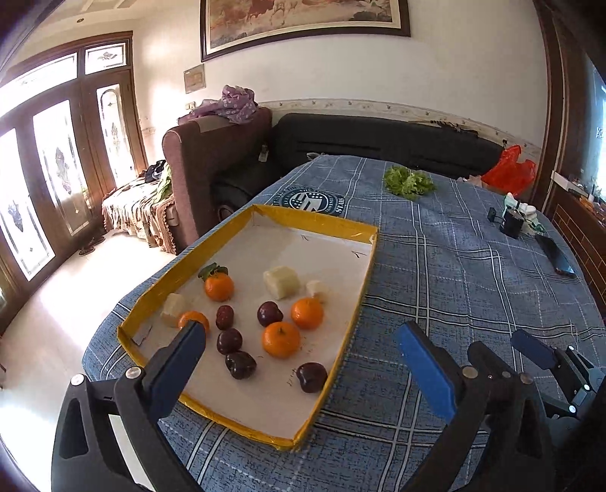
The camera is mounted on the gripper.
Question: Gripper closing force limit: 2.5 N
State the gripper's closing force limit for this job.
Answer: 2.5 N

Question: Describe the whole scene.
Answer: A table in a bright room holds a shallow yellow-edged box with orange fruits, dark reddish round items and pale chunks in it. Leafy greens, a red plastic bag and a few small items are also on the table, with black gripper parts in the foreground. Behind it are a dark sofa, a framed picture on the wall and glass-paneled doors on the left.

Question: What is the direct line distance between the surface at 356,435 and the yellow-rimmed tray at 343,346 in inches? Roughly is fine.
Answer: 3

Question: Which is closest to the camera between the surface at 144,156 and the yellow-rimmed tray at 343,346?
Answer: yellow-rimmed tray at 343,346

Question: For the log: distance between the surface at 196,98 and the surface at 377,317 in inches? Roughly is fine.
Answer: 103

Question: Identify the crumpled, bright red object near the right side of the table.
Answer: It looks like a red plastic bag.

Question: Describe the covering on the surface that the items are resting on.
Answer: It is a blue-gray cloth with a pattern of pale lines.

